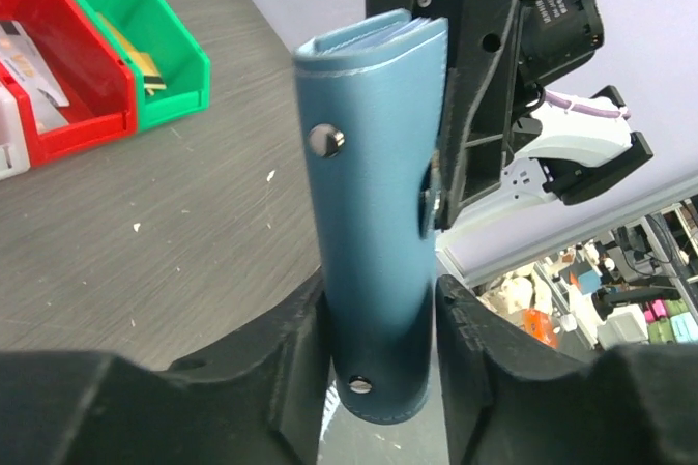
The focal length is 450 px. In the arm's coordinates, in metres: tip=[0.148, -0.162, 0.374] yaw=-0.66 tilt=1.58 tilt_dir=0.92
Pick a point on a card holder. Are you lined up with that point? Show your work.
Card holder: pixel (370, 66)
Spot straight below the gripper: (21, 456)
Error right in the image ≈ -0.061 m, ignoring height (the point only appears right of the landing spot because of the viewpoint)
Error up in the image ≈ -0.011 m, ignoring height (the point only appears above the landing spot because of the viewpoint)
Image right, in the arm's axes = (cos(yaw), sin(yaw)) = (cos(-0.66), sin(-0.66)) = (0.790, -0.613)
Image up, in the arm's axes = (-sin(yaw), cos(yaw)) = (0.613, 0.790)
Move = error right × image right + error up × image up = -0.061 × (0.790, -0.613) + (-0.011) × (0.613, 0.790) = (-0.055, 0.029) m
Target = tip + move = (0.148, -0.162) + (-0.055, 0.029) = (0.093, -0.133) m
Length of the move = √((-0.055)² + 0.029²) = 0.062 m
Lined up (within 0.02 m)? 0.062 ≥ 0.02, so no
